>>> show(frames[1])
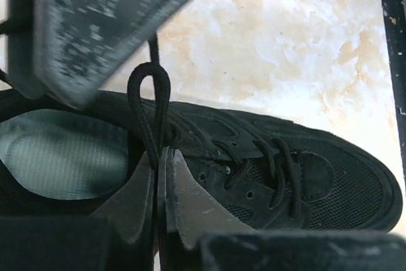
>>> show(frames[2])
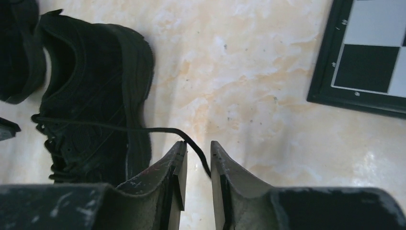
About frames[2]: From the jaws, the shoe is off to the left as seen in the photo.
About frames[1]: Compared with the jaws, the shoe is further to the right in the image.
